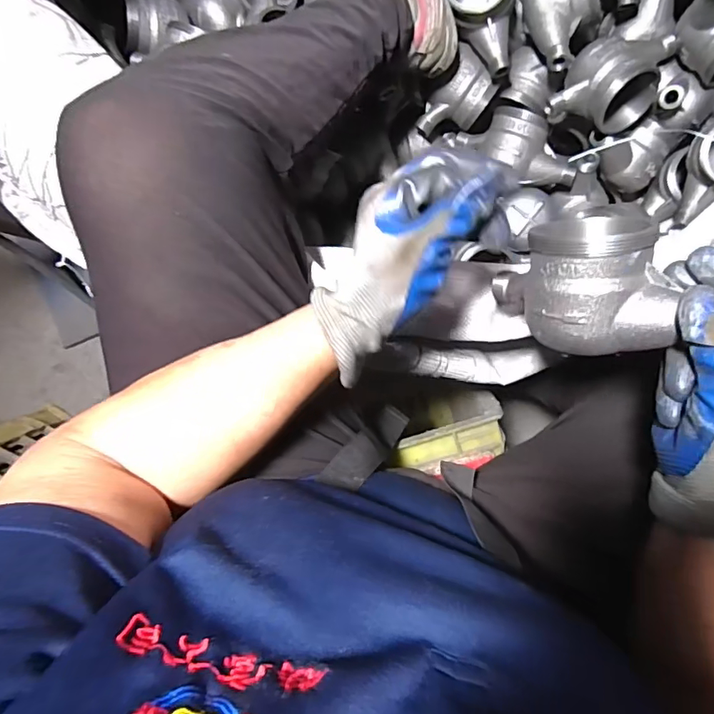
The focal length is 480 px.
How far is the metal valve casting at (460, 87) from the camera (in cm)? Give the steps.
Opposite edges: (478, 55), (428, 138)
True size ~ 12.5 cm
Apparent size = sqrt((478 - 428)**2 + (138 - 55)**2) = 97 px
Depth = focal length * true size / apparent size = 480 * 12.5 / 97 = 61.9 cm
